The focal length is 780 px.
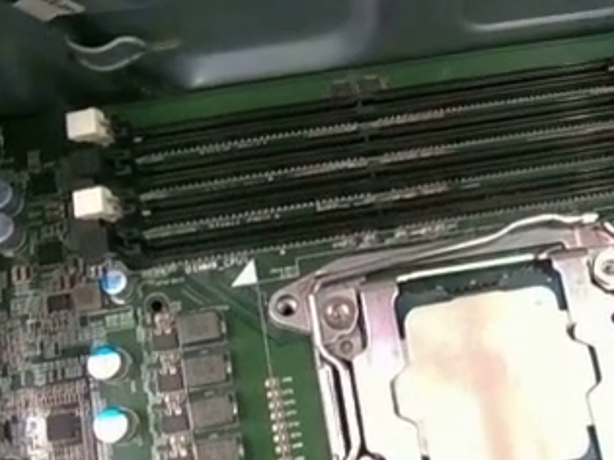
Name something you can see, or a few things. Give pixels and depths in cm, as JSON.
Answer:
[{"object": "cpu cover", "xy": [373, 392], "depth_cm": 18.3}]

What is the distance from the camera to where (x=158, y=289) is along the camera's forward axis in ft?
0.652

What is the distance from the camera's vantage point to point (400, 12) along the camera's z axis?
19.6cm

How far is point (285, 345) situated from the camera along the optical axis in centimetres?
19.3

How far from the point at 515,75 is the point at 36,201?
131 mm

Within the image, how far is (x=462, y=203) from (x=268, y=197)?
0.165 ft

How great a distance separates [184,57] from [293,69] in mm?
29

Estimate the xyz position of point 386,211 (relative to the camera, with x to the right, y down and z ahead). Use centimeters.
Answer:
(2.1, -0.5, 19.9)

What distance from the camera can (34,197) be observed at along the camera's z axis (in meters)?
0.207

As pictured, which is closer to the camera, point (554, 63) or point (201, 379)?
point (201, 379)

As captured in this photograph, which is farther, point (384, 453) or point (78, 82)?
point (78, 82)

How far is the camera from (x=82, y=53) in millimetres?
193

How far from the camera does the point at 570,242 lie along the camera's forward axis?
195mm

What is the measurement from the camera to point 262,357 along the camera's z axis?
193 millimetres

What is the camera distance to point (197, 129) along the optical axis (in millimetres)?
207

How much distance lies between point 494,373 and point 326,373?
0.133 feet

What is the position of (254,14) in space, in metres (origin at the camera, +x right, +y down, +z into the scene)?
(-0.012, -0.052, 0.192)
